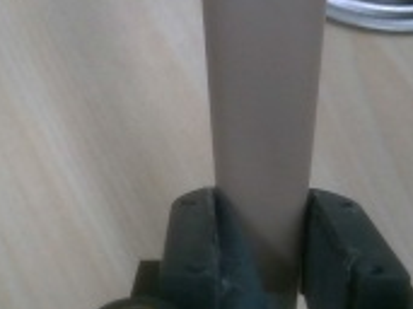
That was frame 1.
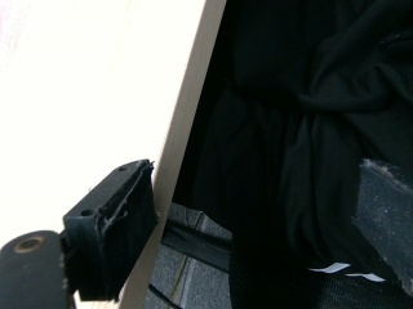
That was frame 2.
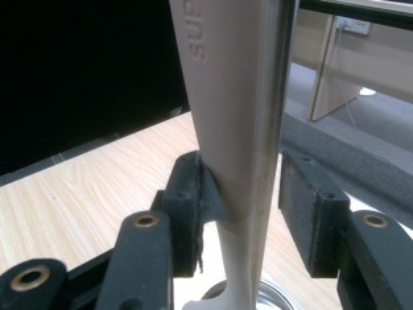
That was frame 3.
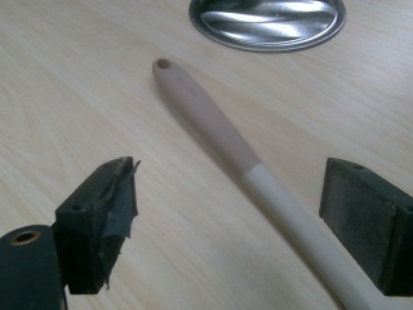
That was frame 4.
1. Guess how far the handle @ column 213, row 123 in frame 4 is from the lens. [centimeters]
18.2 centimeters.
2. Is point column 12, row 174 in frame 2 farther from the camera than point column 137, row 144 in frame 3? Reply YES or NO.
NO.
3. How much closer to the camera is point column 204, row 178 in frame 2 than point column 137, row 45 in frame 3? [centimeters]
61.6 centimeters.
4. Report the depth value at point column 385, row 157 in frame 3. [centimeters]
175.8 centimeters.
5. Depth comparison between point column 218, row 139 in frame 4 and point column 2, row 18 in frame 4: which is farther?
Point column 2, row 18 in frame 4.
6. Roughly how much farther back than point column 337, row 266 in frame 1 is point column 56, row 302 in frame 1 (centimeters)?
7.9 centimeters.
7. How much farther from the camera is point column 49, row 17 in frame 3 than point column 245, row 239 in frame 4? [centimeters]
53.7 centimeters.
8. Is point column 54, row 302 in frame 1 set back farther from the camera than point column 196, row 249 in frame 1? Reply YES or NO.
YES.
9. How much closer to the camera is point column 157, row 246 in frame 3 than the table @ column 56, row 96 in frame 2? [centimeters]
10.7 centimeters.
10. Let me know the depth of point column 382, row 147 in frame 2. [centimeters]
15.5 centimeters.
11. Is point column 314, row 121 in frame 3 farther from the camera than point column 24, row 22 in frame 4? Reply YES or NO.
YES.
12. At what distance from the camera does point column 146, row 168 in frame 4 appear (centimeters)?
17.2 centimeters.
